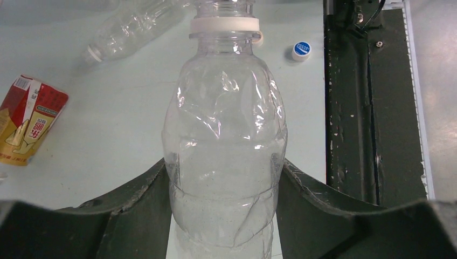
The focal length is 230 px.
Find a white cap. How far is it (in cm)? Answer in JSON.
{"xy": [302, 48], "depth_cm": 37.4}
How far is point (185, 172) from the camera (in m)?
0.096
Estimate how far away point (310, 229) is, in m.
0.075
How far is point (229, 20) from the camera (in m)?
0.092
